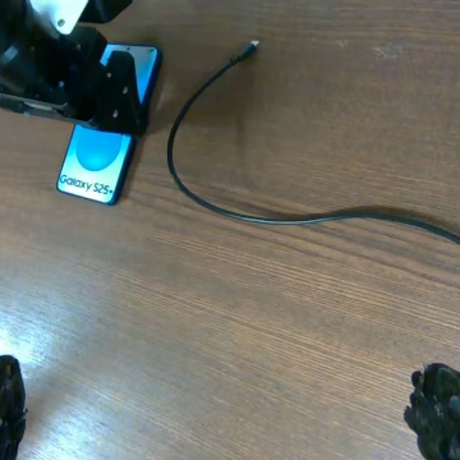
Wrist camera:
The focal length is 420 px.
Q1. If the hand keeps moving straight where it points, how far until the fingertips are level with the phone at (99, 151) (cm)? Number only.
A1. 32.1

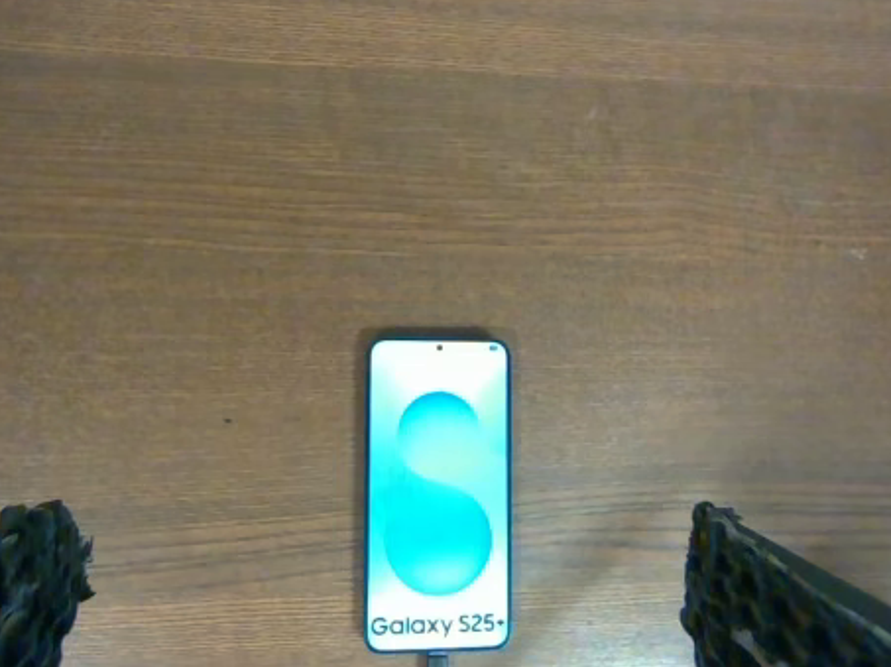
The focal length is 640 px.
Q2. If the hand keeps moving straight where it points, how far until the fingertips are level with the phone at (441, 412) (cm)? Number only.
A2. 20.6

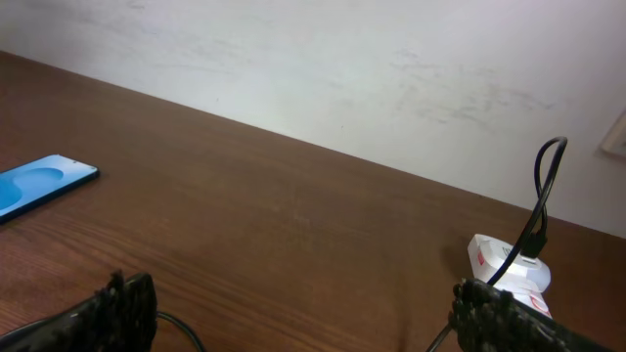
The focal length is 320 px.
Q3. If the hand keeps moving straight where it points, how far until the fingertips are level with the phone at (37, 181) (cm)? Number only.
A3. 25.2

